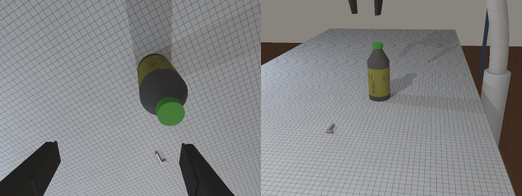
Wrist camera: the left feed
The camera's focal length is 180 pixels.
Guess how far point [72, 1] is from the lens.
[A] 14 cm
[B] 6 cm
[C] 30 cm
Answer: [C]
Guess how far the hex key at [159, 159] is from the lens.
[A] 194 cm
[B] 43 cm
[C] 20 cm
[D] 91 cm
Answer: [B]
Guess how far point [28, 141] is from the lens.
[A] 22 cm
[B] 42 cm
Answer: [B]
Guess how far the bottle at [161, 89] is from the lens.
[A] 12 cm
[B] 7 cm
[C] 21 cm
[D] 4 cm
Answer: [C]
